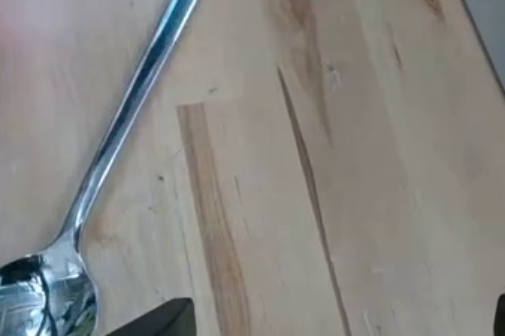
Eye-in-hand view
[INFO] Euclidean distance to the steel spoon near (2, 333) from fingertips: 0.10 metres
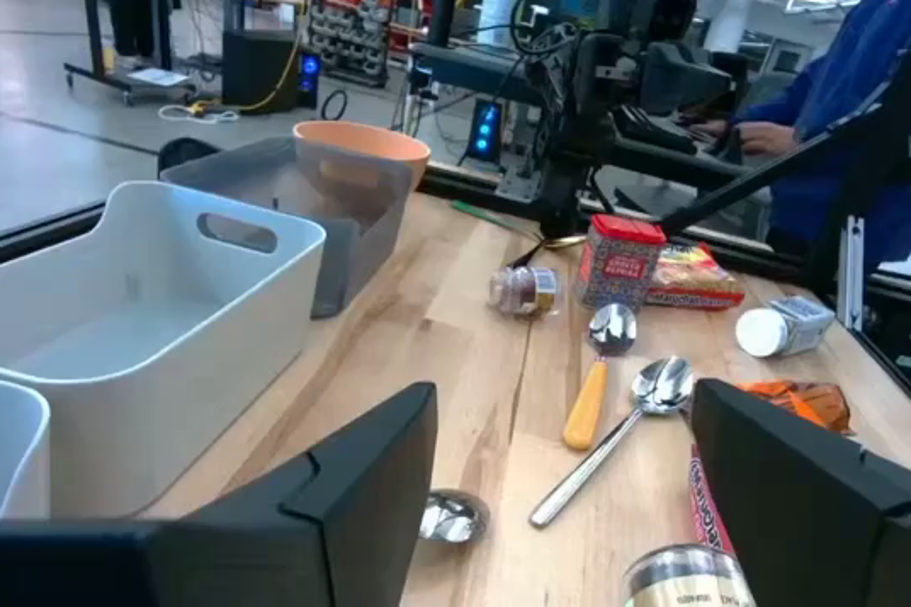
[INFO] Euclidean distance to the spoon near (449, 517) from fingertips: 0.19 metres
